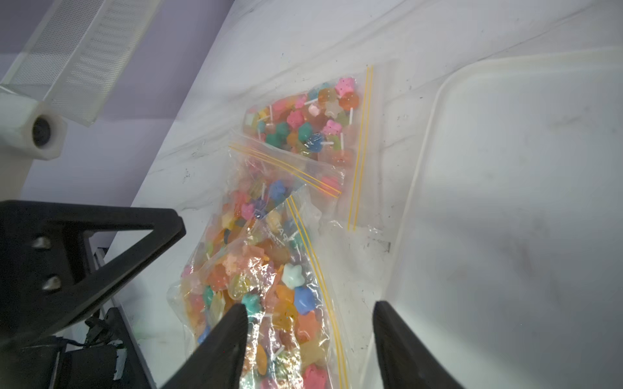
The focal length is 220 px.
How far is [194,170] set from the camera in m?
0.40

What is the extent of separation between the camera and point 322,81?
300 millimetres

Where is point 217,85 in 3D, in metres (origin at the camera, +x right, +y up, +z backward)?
(-0.191, 0.209, -0.466)

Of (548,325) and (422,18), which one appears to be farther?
(422,18)

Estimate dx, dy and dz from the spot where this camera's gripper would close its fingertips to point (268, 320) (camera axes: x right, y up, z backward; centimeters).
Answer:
(-3.7, -6.5, -11.2)

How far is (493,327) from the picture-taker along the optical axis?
0.14 meters

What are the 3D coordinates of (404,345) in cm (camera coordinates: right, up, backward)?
(3.0, -4.5, -6.8)

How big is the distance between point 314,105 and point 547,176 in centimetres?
21.5

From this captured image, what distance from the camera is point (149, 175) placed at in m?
0.50

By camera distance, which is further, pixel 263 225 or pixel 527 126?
pixel 263 225

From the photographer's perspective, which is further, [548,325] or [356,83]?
[356,83]

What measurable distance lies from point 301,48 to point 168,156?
35.0cm

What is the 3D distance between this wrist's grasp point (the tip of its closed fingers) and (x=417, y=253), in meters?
0.12

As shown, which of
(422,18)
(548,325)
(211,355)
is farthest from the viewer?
(422,18)

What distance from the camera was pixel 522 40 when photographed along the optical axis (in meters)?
0.19

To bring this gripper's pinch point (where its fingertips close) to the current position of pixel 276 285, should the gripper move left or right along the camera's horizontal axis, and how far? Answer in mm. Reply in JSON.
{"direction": "left", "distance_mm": 30}

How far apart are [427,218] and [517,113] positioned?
102 millimetres

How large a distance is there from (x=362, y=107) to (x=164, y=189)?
0.41m

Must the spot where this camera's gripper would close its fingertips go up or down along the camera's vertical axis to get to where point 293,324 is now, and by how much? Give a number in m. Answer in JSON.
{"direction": "down", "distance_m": 0.066}

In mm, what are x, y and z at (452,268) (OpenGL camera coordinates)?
(107, -54, -160)

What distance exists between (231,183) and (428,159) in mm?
256

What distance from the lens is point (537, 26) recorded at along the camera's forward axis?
7.25 inches

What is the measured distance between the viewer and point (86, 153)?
0.46m

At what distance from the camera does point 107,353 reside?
0.30m

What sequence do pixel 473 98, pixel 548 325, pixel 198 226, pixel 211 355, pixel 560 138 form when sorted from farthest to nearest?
pixel 198 226, pixel 473 98, pixel 560 138, pixel 548 325, pixel 211 355

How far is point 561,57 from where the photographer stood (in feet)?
0.54

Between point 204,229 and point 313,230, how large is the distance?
7.49 inches
